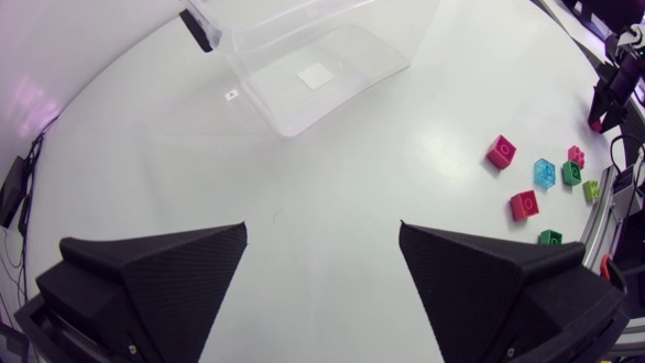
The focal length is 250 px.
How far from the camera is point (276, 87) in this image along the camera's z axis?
0.325 metres

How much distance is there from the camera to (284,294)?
236mm

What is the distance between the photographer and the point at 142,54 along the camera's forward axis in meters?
0.396

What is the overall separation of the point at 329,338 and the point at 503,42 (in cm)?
60.0

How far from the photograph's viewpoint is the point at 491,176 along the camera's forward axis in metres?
0.266

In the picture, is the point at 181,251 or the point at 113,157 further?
the point at 113,157

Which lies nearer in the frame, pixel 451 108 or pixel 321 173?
pixel 321 173

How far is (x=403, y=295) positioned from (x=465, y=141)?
205 millimetres

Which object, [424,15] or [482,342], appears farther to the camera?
[424,15]

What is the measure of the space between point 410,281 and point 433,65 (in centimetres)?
31.1

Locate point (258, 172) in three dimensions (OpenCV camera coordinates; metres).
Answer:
(-0.075, -0.010, 0.283)

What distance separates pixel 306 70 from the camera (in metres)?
0.333

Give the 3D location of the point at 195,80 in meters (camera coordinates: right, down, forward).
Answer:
(-0.208, -0.161, 0.344)

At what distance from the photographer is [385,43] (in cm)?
35.1

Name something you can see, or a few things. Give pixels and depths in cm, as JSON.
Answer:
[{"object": "container", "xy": [312, 67], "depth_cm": 33.5}]

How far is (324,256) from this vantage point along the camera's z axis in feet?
0.813

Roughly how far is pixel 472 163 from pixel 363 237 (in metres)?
0.167

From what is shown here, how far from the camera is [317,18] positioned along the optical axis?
5.47 inches
